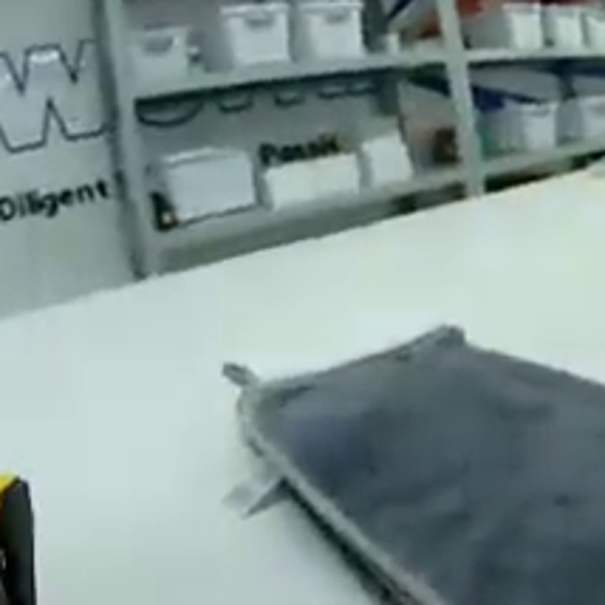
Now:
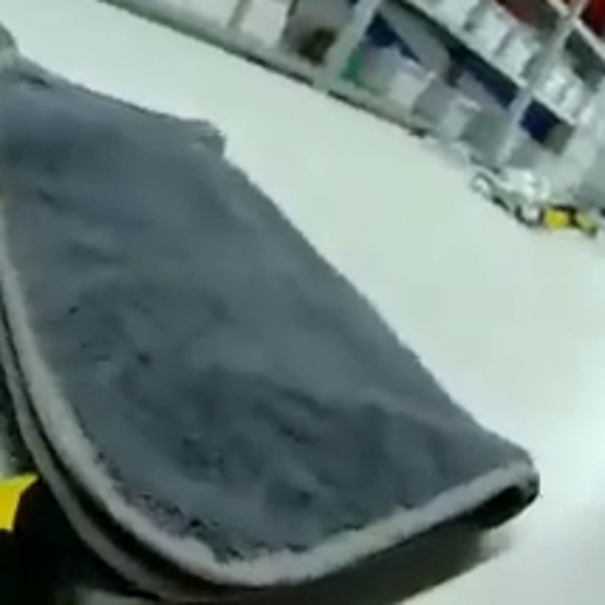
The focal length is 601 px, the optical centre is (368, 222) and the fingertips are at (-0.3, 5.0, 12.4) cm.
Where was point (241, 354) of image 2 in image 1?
[602, 524]
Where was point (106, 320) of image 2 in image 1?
[503, 572]
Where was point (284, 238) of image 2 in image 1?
[572, 393]
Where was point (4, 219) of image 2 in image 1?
[371, 538]
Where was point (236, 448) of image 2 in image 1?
out of view
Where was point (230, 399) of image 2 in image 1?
out of view
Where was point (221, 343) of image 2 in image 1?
[585, 525]
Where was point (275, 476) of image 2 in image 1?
out of view
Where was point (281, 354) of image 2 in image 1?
out of view
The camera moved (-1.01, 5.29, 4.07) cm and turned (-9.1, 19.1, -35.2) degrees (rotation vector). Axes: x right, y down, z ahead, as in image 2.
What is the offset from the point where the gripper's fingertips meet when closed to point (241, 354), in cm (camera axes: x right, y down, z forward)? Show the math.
Match in image 1: (602, 524)
Lens distortion: too large to triangulate
Depth ≈ 18.2 cm
Right of the camera ≈ -4.0 cm
Down from the camera ≈ 4.1 cm
Offset = (right, down, depth) - fingertips = (-4.0, 4.1, 18.2) - (-0.3, 5.0, 12.4) = (-3.7, -0.9, 5.8) cm
If I closed now, would that point be between the fingertips? no
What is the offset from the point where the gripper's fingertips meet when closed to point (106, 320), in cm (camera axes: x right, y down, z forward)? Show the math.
Match in image 1: (503, 572)
Lens distortion: too large to triangulate
Depth ≈ 15.9 cm
Right of the camera ≈ -7.5 cm
Down from the camera ≈ 2.8 cm
Offset = (right, down, depth) - fingertips = (-7.5, 2.8, 15.9) - (-0.3, 5.0, 12.4) = (-7.2, -2.2, 3.5) cm
If I closed now, would that point be between the fingertips? no
